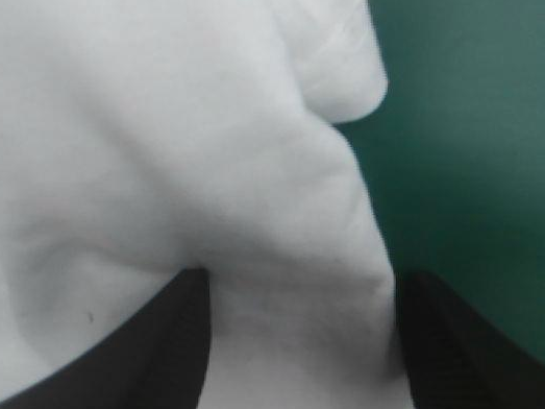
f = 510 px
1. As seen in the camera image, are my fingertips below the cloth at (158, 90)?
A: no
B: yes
B
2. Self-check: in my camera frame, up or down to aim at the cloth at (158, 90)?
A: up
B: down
A
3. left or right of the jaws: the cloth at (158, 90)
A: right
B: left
B
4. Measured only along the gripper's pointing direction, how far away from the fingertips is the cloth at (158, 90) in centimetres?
0.6 cm.
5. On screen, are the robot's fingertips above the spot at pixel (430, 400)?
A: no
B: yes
B
